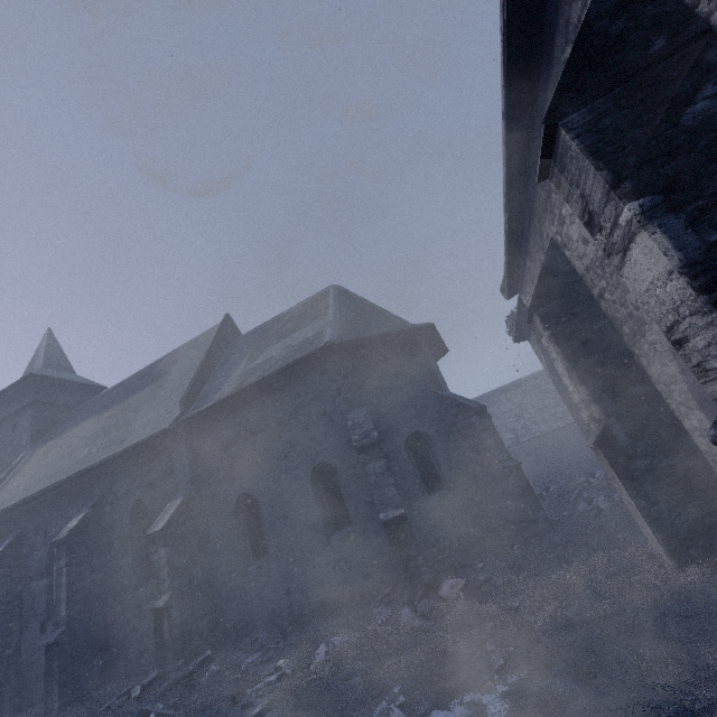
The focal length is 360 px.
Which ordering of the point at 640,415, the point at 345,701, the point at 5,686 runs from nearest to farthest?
the point at 345,701 < the point at 640,415 < the point at 5,686

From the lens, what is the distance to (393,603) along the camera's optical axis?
323 inches

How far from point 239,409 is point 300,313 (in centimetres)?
519

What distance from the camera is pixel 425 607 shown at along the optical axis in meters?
7.23

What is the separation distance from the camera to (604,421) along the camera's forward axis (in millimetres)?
5875

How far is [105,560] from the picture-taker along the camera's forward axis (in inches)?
486

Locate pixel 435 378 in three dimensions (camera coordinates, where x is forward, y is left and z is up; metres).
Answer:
(12.07, -2.58, -0.66)

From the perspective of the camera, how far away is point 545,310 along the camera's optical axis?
6.56 meters

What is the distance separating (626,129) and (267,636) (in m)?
12.5

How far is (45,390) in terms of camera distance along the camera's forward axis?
21.0 metres

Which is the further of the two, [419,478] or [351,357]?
[351,357]

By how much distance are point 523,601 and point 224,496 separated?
29.4 feet

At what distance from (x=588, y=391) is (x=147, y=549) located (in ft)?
46.0

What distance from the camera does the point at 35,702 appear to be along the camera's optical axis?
11992 mm

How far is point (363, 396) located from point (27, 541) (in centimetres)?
1472

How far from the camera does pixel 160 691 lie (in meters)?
8.47

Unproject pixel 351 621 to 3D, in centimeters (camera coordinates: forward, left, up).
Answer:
(836, 17, -613)

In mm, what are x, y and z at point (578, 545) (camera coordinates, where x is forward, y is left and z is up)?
(7715, -4737, -4014)

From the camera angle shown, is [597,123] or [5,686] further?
[5,686]

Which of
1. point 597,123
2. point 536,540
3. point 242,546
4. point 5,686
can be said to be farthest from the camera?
point 5,686

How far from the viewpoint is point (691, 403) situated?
16.3 ft

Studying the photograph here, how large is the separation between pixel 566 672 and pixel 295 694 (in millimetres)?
4390

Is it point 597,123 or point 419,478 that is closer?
point 597,123
